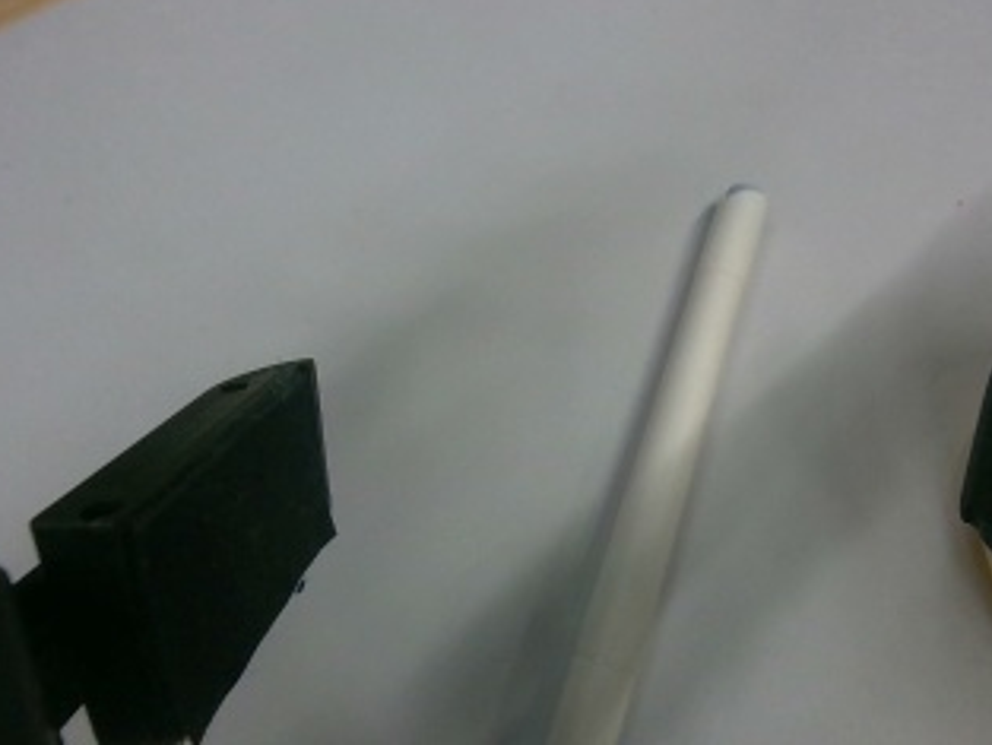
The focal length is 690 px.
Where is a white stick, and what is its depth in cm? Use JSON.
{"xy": [606, 664], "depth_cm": 13.5}
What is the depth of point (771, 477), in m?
0.157
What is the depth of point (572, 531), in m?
0.150
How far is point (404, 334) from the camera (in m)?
0.165
